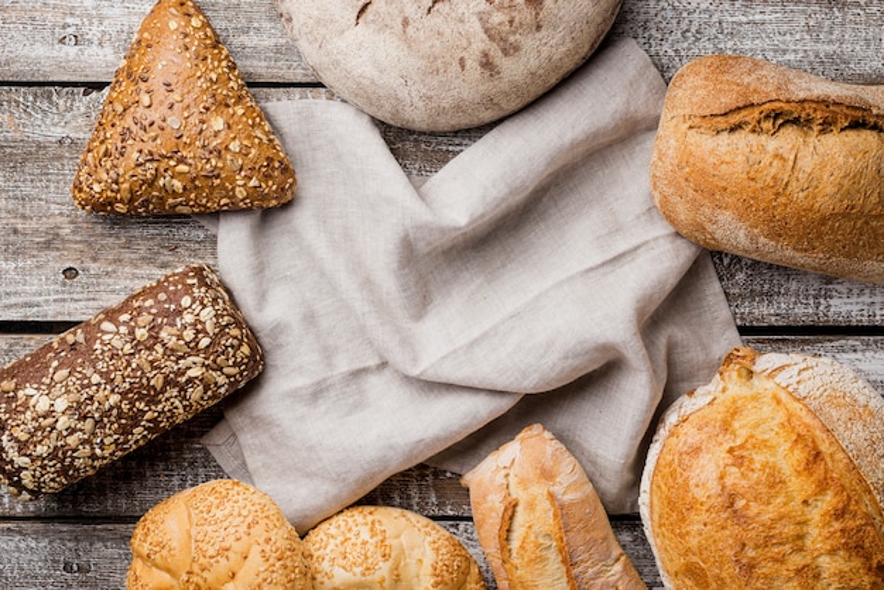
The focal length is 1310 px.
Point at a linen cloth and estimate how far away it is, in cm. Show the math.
Pixel: (468, 298)
Edges: (205, 438), (667, 226)
Size in the image = sqrt((667 - 205)^2 + (438 - 226)^2) = 508 px
Physical size: about 37.0 cm
Depth = focal length * physical size / size in the image = 1310 * 37.0 / 508 = 95.4 cm
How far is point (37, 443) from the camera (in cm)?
90.1
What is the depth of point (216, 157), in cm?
90.9
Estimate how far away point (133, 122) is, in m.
0.91
